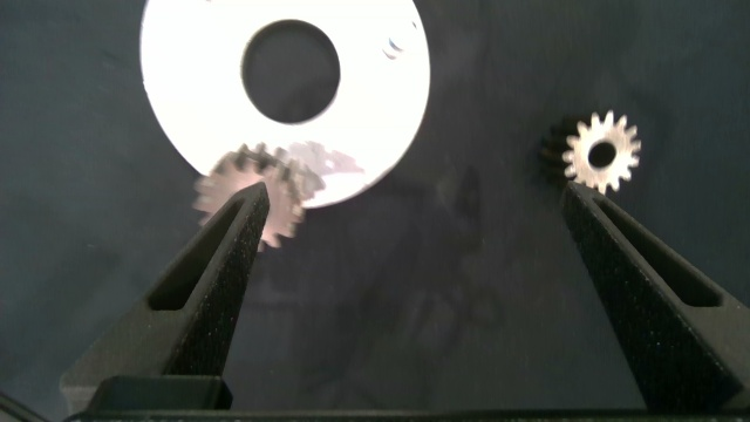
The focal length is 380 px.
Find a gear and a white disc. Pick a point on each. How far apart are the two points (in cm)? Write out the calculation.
Gear: pixel (605, 134), depth ≈ 19.0 cm
White disc: pixel (199, 33), depth ≈ 18.0 cm
Gap in the image plane ≈ 20.4 cm
Depth gap = 19.0 - 18.0 = 1.0 cm
Total distance = sqrt(gap in the image plane^2 + depth gap^2) = sqrt(20.4^2 + 1.0^2) = 20.4 cm
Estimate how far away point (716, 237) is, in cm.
23.7
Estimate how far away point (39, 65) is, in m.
0.183
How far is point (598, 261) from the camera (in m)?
0.104
